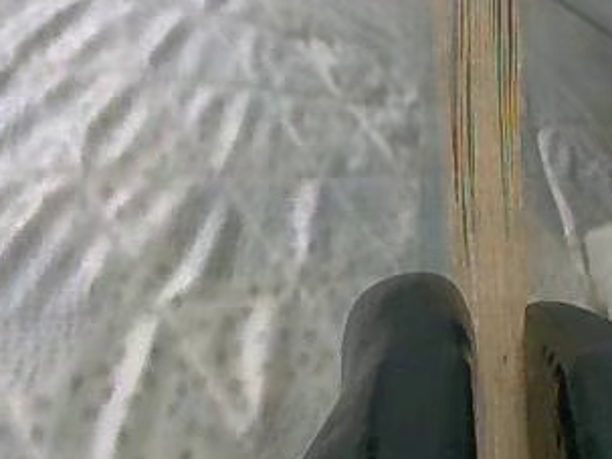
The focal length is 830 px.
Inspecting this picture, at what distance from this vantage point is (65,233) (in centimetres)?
47.1

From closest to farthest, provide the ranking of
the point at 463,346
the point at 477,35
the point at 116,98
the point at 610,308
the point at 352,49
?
the point at 463,346 < the point at 477,35 < the point at 116,98 < the point at 610,308 < the point at 352,49

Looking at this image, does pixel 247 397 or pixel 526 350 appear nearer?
pixel 526 350

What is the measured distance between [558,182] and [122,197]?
51.3 cm

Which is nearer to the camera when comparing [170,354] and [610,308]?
[170,354]

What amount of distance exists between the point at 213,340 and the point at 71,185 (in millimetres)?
125

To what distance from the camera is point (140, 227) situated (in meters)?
0.50

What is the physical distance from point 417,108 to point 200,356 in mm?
434

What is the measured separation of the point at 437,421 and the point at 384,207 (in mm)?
588

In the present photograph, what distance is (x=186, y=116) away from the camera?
604 millimetres

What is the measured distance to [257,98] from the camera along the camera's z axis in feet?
2.20

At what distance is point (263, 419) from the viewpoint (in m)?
0.44

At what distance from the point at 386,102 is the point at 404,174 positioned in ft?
0.35

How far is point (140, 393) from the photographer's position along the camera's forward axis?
16.49 inches

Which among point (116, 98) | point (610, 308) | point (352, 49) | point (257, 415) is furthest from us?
point (352, 49)

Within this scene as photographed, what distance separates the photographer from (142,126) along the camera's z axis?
1.877 feet

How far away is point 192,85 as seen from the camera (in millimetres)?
636

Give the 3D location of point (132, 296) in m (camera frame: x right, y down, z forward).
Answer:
(-0.092, 0.036, 0.462)

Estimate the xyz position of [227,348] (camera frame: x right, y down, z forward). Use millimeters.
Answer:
(-43, 67, 467)

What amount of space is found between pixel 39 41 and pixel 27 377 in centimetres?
27.2

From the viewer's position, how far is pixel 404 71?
854mm

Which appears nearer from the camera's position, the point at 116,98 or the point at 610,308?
the point at 116,98

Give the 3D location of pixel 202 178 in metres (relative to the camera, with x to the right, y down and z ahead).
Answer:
(-0.066, -0.033, 0.562)
